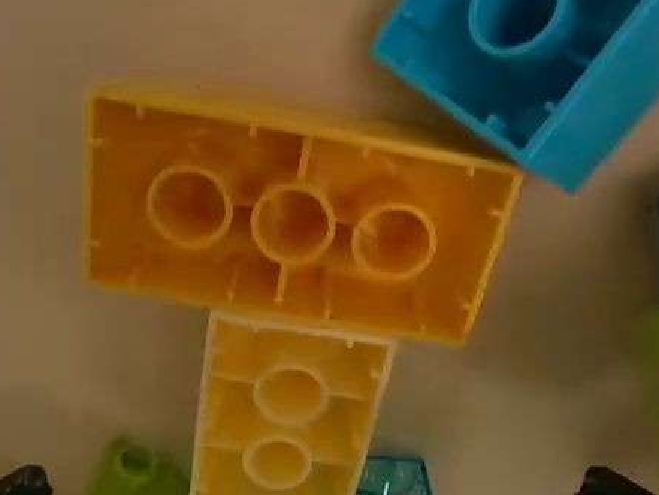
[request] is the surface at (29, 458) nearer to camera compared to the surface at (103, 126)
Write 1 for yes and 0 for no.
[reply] 0
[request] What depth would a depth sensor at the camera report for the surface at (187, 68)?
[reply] The surface at (187, 68) is at a depth of 104 millimeters.
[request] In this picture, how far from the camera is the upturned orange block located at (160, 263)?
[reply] From where the picture was taken, the upturned orange block located at (160, 263) is about 98 millimeters away.
